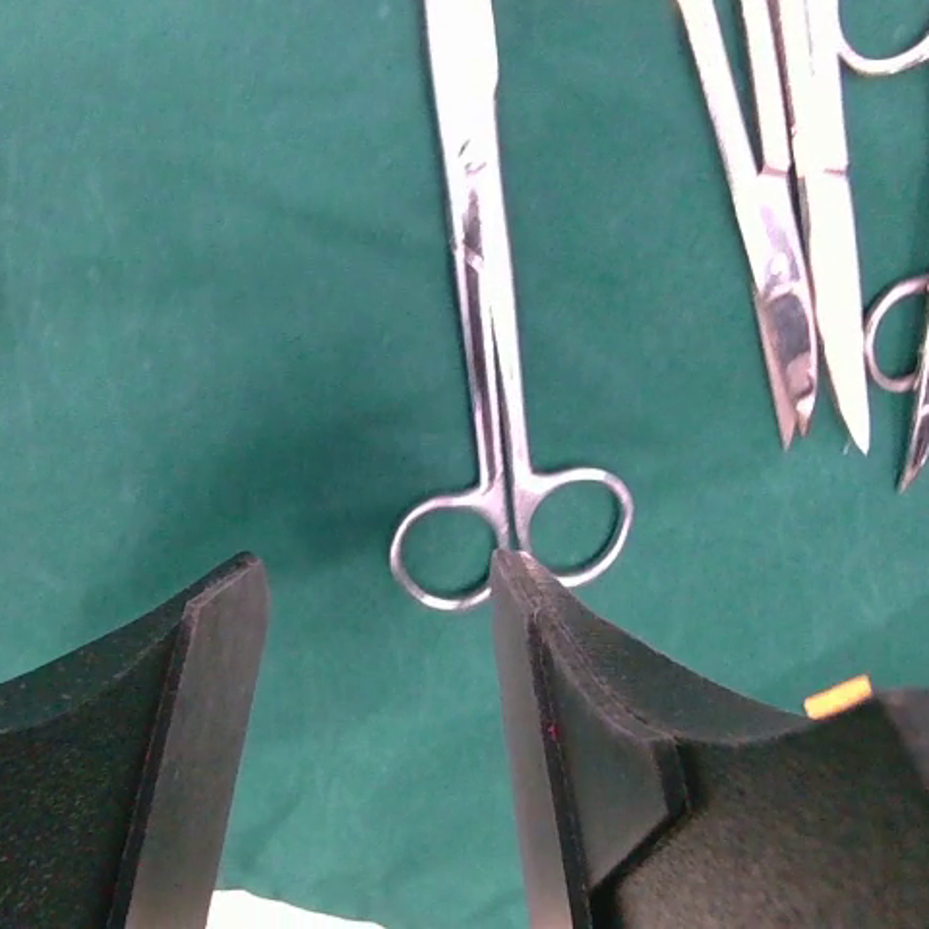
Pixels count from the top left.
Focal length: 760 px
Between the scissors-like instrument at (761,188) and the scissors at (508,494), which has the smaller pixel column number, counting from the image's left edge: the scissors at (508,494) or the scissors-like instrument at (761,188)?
the scissors
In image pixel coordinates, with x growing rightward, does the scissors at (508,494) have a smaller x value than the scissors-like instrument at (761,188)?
yes
